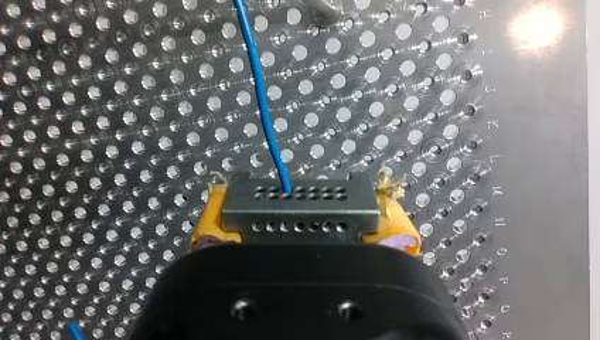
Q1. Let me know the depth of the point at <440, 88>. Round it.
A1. 0.25 m.

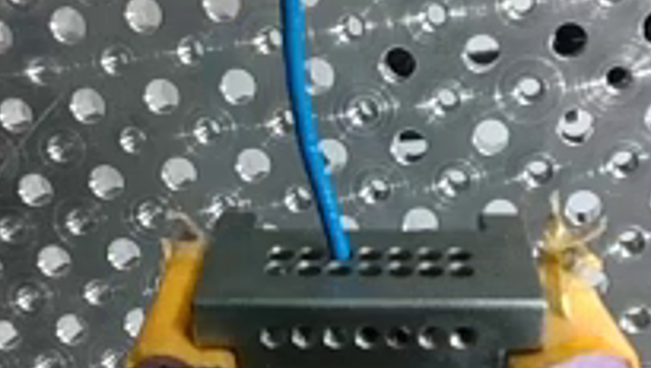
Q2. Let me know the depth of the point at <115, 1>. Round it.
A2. 0.24 m.

